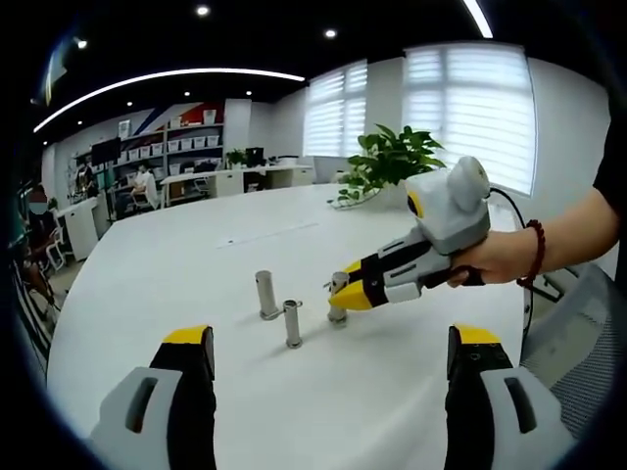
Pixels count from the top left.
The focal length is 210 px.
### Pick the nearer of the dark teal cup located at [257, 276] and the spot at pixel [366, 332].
No dark teal cup in this image.

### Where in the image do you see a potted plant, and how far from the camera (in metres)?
[392, 162], 0.7 meters

